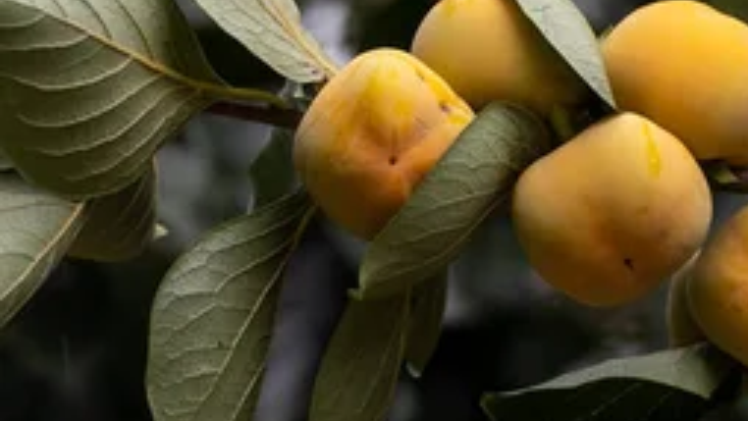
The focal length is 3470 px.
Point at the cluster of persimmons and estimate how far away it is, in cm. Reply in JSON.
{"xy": [619, 178], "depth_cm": 105.5}
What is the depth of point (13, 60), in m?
1.051
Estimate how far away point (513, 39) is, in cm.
108.3
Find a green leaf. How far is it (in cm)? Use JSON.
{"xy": [216, 351], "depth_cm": 109.6}
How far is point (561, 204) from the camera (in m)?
1.059
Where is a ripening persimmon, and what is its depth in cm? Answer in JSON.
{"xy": [614, 210], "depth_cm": 105.2}
